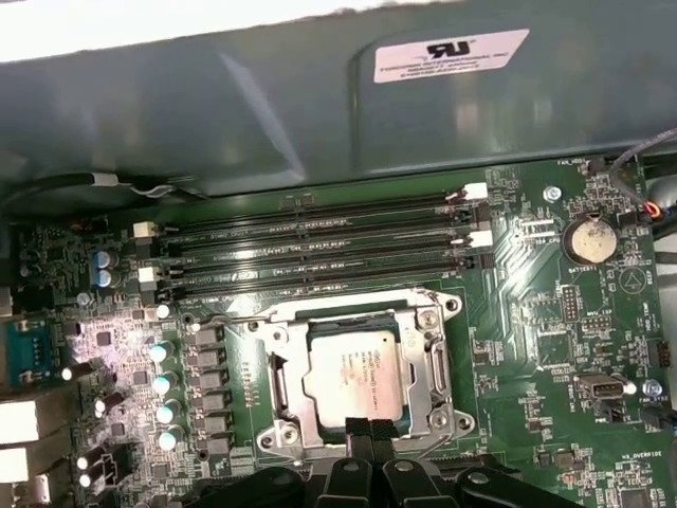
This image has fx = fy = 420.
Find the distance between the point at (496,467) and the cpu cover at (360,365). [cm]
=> They're about 7.8 cm apart.
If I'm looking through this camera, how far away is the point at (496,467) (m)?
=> It's 0.189 m away.
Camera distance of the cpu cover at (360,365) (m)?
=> The camera is 0.190 m from the cpu cover at (360,365).
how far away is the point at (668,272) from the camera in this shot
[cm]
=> The depth is 20.7 cm.
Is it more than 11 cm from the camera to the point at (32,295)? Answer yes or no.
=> Yes
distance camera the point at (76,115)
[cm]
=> The depth is 10.3 cm.
